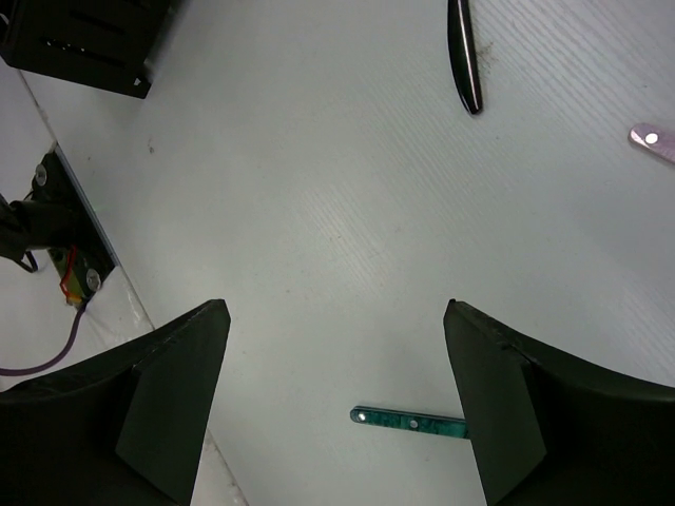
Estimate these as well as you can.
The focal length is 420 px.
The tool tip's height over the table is 18 cm.
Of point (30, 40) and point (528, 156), point (30, 40) is higher.
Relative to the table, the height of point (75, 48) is 8 cm.
